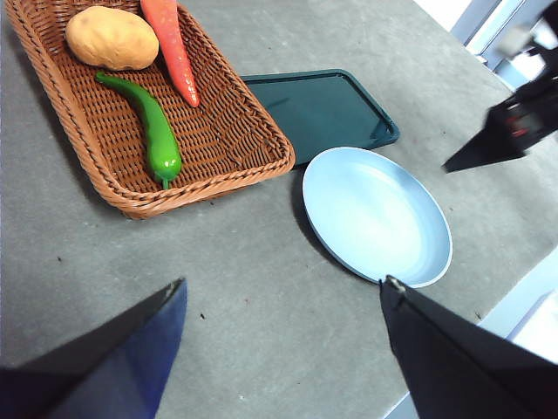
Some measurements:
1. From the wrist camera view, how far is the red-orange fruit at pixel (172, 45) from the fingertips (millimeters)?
Roughly 401 millimeters.
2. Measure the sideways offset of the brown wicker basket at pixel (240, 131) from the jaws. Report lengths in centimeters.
5.0 centimeters left.
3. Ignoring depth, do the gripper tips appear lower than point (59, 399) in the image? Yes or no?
No.
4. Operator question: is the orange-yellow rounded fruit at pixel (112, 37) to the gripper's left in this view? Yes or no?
Yes.
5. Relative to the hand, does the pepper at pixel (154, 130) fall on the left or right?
Left.
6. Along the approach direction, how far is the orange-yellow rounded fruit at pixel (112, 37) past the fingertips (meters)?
Roughly 0.330 meters.
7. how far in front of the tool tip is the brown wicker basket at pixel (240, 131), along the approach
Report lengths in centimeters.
Roughly 32.4 centimeters.
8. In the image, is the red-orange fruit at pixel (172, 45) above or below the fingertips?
Above.
